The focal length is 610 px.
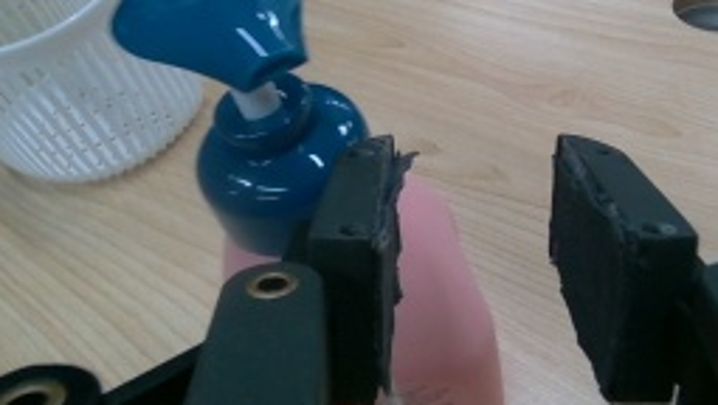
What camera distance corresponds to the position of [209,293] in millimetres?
271

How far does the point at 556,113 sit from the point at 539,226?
6.9cm

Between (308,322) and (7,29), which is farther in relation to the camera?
(7,29)

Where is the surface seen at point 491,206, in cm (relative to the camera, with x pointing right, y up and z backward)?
(5.8, -0.2, -26.3)

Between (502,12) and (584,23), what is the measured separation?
0.162 feet

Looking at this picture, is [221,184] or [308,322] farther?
[221,184]

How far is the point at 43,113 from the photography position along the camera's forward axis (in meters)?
0.291

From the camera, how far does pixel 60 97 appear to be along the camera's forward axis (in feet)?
0.934

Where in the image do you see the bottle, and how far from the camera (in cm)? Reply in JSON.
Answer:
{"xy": [429, 336], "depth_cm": 15.5}

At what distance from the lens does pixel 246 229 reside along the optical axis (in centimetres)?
11.3

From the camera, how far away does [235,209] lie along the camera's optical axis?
0.361 ft

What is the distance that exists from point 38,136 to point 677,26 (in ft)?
1.076

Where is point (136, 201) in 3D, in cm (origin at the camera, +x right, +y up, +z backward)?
(-11.0, 0.1, -32.0)

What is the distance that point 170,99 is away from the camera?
0.325m

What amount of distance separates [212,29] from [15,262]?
0.854 ft

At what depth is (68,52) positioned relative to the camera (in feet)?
0.884

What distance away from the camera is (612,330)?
7.8cm

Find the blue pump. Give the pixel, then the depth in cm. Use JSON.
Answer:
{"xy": [237, 29], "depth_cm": 9.9}

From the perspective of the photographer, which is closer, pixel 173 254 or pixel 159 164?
pixel 173 254
